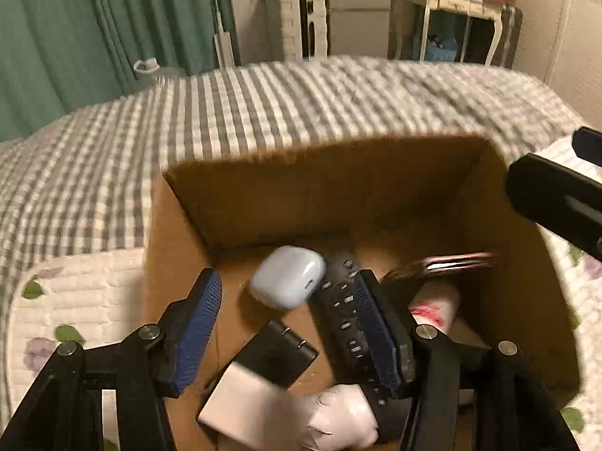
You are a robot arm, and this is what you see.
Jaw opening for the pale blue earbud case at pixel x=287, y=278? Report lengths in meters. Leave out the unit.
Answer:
0.040
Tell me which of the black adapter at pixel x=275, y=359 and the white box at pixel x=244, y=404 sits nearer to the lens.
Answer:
white box
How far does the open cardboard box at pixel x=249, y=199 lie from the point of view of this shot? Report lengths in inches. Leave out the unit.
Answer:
7.3
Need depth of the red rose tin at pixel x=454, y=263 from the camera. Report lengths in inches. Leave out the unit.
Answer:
6.6
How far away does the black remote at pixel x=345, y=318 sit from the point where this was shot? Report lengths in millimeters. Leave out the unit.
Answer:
193
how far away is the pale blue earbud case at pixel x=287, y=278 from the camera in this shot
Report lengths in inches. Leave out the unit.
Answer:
7.4
